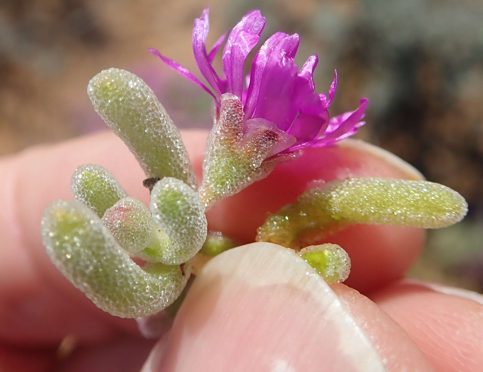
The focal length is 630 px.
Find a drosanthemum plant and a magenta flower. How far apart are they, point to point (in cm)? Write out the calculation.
Drosanthemum plant: at (227, 168), depth ≈ 4.4 cm
Magenta flower: at (271, 85), depth ≈ 4.1 cm
Gap across the image ≈ 0.6 cm
Depth gap = 4.4 − 4.1 = 0.3 cm
Distance = √(gap across the image² + depth gap²) = √(0.6² + 0.3²) = 0.7 cm
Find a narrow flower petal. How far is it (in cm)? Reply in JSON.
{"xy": [278, 83], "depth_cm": 4.1}
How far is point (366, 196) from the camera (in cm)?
4.5
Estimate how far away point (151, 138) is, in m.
0.043
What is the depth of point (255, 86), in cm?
4.2
